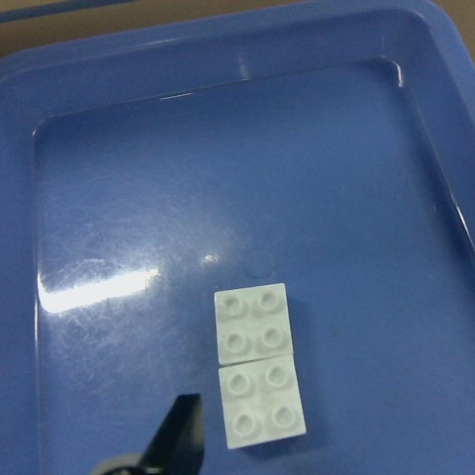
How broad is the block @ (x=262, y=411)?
3.2 cm

